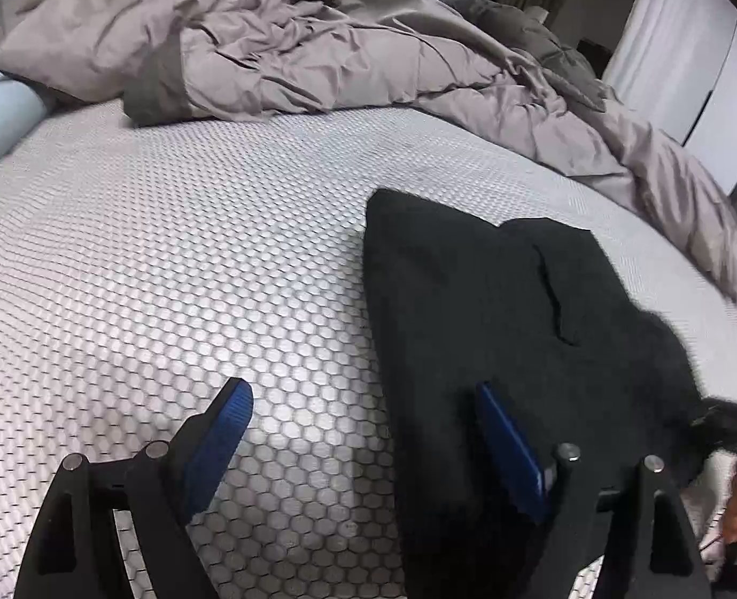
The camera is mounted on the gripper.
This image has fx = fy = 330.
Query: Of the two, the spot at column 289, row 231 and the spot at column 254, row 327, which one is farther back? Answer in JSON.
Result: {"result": "spot at column 289, row 231"}
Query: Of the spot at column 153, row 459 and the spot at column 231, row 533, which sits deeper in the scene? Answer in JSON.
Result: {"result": "spot at column 231, row 533"}
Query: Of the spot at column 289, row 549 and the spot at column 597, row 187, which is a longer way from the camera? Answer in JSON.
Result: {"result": "spot at column 597, row 187"}
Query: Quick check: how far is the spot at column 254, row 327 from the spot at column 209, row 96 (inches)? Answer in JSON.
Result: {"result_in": 14.2}
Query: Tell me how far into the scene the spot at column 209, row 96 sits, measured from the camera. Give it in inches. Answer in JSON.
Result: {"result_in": 13.5}
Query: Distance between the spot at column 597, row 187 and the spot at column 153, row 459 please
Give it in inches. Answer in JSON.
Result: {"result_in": 32.7}
